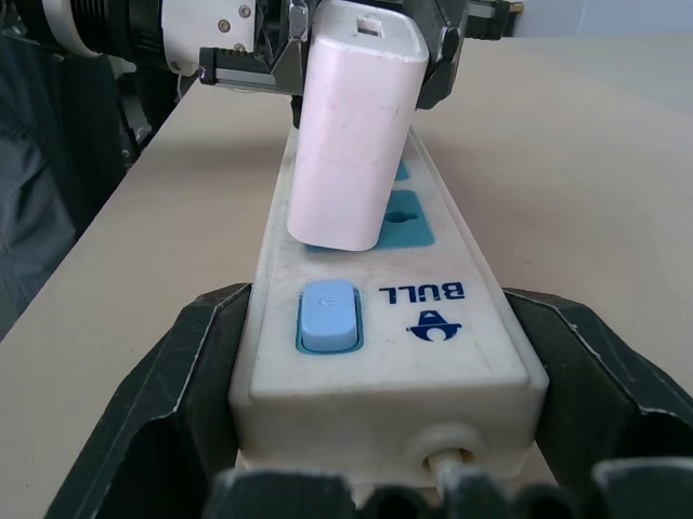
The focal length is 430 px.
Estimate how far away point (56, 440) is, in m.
0.117
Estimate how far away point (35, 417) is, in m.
0.122
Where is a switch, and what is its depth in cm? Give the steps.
Location: (328, 324)
Edge pixels: (299, 316), (356, 316)
Apparent span = 356 - 299 = 57 px
Physical span ≈ 1.1 cm
Depth = focal length × physical span / apparent span = 430 × 1.1 / 57 = 8.3 cm
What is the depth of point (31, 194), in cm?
64.4
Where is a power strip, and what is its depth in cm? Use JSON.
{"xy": [444, 373], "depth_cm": 7.3}
